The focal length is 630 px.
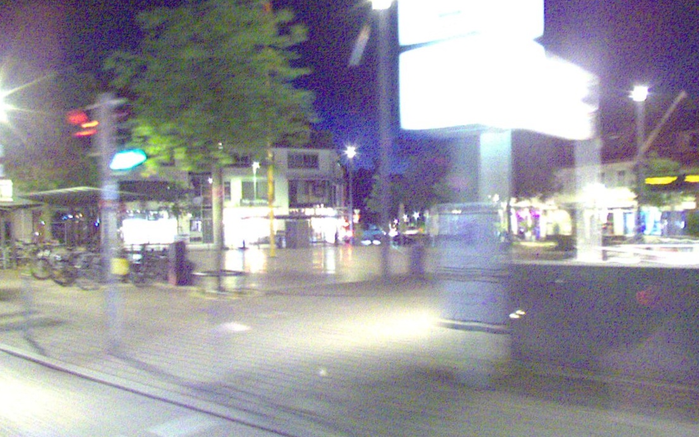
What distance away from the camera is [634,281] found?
5.72 m

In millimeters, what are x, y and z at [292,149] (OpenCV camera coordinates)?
(-1353, -1557, 14686)

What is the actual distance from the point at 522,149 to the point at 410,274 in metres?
28.6

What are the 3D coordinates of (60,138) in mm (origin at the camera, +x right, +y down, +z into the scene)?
(-9754, -2632, 20832)

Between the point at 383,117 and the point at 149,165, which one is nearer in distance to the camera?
the point at 383,117

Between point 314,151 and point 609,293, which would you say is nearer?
point 609,293

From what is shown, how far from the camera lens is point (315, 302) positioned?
12.7m

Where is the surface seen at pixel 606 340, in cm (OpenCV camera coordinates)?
(233, 109, 585)

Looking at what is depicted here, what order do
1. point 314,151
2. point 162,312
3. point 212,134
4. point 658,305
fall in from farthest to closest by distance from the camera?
1. point 314,151
2. point 212,134
3. point 162,312
4. point 658,305

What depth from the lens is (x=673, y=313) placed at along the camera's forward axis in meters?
5.55

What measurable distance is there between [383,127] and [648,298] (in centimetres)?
1241

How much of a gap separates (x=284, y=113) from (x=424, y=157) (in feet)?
145

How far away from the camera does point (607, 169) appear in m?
52.1

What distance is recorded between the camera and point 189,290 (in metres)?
15.6

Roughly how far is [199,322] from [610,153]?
48421 mm

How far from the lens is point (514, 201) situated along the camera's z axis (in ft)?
153

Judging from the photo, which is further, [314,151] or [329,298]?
[314,151]

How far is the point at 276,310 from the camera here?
11.6 meters

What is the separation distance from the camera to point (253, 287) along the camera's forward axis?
15984 mm

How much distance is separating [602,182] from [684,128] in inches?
317

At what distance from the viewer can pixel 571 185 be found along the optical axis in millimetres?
55854

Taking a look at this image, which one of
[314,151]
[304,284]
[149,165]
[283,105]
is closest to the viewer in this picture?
[283,105]

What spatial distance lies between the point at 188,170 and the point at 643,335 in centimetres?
918
